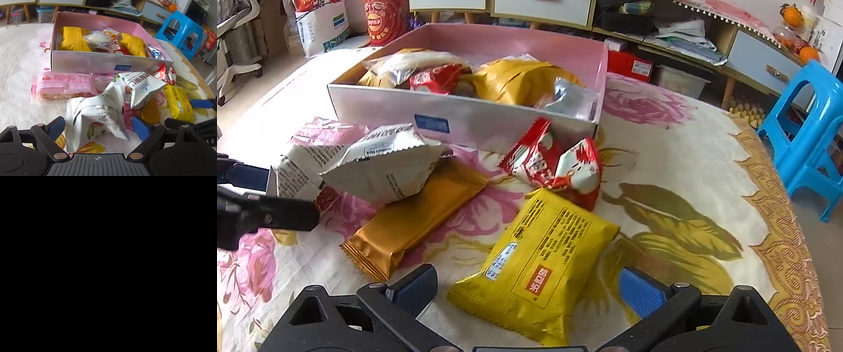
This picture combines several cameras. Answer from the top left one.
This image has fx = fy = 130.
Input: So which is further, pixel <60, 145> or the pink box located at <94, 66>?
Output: The pink box located at <94, 66>.
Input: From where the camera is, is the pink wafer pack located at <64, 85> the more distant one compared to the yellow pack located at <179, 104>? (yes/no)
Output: No.
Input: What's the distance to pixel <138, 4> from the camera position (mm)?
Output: 1028 millimetres.
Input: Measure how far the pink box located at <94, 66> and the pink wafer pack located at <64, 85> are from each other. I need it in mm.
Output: 67 millimetres.
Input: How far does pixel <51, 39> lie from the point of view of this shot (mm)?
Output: 262 millimetres.
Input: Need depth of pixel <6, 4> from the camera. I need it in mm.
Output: 616 millimetres.
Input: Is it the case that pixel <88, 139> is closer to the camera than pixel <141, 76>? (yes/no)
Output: Yes.
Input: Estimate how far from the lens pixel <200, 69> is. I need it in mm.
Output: 1341 millimetres.
